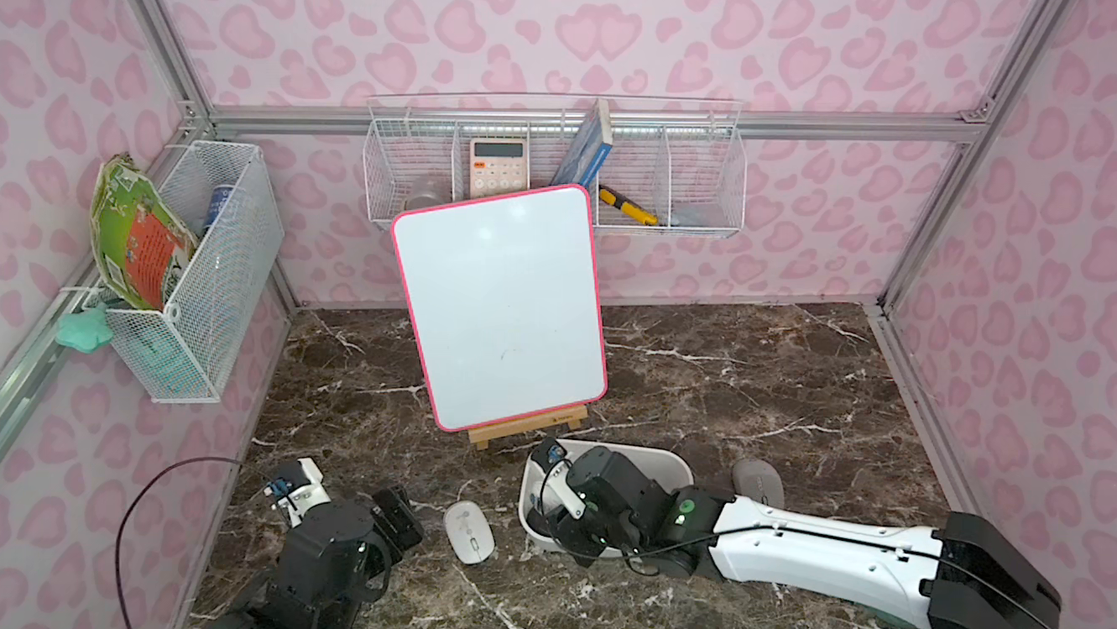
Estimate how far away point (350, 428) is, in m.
1.055
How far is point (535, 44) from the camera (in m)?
0.904
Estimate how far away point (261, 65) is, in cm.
91.3
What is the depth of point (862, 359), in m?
1.143
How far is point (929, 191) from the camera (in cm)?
108.6
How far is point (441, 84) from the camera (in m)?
0.946
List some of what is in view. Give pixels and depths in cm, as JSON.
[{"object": "yellow utility knife", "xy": [631, 209], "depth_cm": 99.5}, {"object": "blue book", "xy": [587, 152], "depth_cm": 89.2}, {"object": "green red snack bag", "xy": [140, 242], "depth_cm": 75.6}, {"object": "white mesh side basket", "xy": [189, 351], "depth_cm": 74.7}, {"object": "pink framed whiteboard", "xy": [496, 339], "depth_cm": 95.6}]
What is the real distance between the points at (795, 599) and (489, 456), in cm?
49.5
